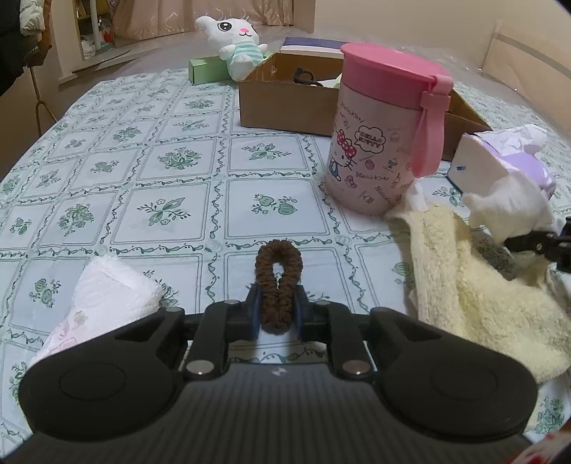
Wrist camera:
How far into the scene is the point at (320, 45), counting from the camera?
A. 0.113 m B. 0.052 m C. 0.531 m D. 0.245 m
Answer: C
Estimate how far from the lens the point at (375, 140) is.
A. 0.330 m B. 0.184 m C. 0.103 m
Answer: B
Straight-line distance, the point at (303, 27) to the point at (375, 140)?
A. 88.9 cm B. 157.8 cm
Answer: B
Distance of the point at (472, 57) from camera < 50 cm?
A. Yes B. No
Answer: B
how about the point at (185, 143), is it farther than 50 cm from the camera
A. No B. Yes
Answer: A
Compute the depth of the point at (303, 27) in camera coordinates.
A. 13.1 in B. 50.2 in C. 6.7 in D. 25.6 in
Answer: B
